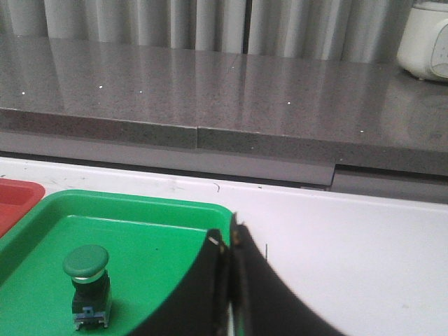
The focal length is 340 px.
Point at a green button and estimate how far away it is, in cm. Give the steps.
Position in the image: (87, 259)
Edge pixels: (64, 261), (108, 261)
Size in pixels = 108 - 64 = 44 px
True size ≈ 3.6 cm
Depth = focal length · true size / size in pixels = 340 · 3.6 / 44 = 27.8 cm
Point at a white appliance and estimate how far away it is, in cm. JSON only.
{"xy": [422, 55], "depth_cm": 84.7}
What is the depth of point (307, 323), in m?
0.064
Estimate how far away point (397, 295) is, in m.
0.385
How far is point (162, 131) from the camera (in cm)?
55.2
